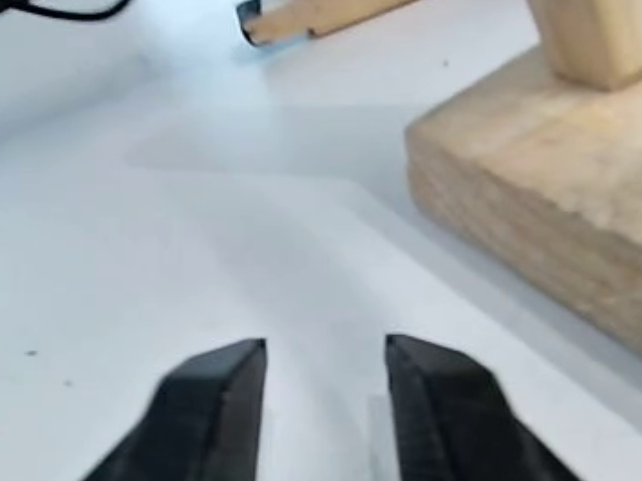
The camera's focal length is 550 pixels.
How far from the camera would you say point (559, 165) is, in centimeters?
roughly 10.6 centimetres
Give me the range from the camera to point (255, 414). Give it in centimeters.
roughly 9.0 centimetres
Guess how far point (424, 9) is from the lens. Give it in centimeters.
roughly 25.0 centimetres
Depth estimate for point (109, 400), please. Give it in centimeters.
roughly 12.7 centimetres
